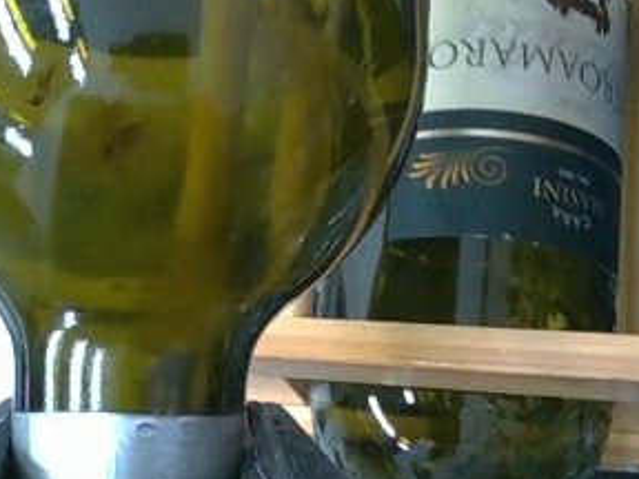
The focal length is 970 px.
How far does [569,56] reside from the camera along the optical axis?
0.242 m

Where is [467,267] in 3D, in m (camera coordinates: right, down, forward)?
(0.033, 0.007, 0.225)

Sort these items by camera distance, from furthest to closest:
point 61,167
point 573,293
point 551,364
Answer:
point 573,293 → point 551,364 → point 61,167

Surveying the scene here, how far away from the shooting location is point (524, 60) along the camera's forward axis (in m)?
0.239

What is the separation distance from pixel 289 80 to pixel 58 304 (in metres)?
0.036

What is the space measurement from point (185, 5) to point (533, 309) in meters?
0.144

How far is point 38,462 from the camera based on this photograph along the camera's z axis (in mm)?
107

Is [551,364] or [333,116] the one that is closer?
[333,116]

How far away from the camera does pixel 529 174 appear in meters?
0.231

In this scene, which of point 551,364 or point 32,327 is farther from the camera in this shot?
point 551,364

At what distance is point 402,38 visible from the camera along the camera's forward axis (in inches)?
4.61

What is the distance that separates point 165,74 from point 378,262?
13.9 centimetres

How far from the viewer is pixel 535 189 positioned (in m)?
0.231

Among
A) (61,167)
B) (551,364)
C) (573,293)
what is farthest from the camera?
(573,293)

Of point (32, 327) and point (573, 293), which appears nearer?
point (32, 327)

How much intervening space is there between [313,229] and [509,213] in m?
0.123

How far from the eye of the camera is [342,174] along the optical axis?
11.3 cm

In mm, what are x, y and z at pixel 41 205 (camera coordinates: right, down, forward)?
(-30, -4, 101)

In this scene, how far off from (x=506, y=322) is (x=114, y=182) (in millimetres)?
139

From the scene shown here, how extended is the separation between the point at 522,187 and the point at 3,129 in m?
0.152

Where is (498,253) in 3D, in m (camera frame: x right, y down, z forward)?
(0.039, 0.004, 0.226)

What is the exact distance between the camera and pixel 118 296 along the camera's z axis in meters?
0.105

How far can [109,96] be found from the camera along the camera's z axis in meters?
0.098
